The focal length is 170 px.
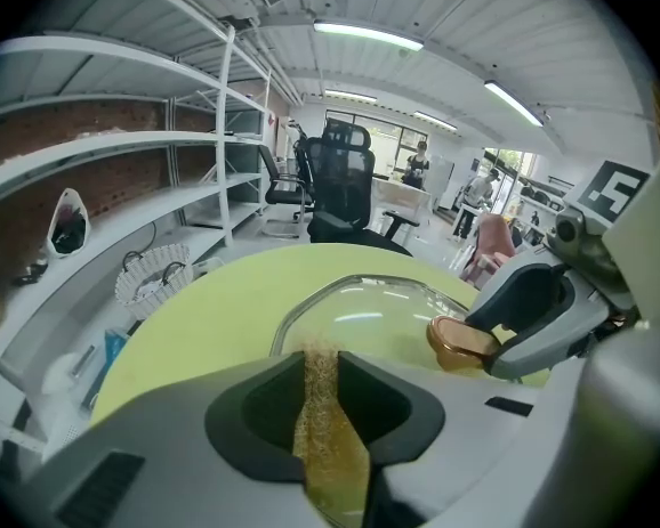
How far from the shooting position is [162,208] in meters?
0.747

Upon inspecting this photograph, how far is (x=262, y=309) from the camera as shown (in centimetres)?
18.5

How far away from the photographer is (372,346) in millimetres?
172

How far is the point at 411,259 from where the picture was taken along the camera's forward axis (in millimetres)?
360

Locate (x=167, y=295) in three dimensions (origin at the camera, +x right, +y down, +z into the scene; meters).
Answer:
(-0.707, 0.135, 0.567)

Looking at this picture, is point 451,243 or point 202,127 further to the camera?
point 451,243

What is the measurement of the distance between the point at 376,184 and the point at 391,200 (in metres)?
0.236

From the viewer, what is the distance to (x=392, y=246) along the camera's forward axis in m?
1.083

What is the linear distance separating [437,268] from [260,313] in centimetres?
36.1

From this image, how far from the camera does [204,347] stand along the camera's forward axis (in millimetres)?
131

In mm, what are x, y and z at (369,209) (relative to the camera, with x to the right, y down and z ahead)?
(290, -403, 1235)

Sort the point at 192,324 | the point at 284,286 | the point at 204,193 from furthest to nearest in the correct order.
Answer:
the point at 204,193
the point at 284,286
the point at 192,324

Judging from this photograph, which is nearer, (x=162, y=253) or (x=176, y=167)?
(x=162, y=253)

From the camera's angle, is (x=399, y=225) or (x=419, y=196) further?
(x=419, y=196)

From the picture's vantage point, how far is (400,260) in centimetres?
34.4

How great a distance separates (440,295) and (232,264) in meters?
0.328

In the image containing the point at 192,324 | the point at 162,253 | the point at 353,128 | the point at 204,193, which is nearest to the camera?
the point at 192,324

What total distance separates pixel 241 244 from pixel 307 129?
16.109 ft

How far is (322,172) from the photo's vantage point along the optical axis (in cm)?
96.3

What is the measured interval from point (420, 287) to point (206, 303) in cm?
30.5

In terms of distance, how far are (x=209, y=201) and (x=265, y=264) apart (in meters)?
2.381

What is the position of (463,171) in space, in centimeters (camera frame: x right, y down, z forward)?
(479.1, -333.4, 500.7)

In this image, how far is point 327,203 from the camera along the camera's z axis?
1.036 m
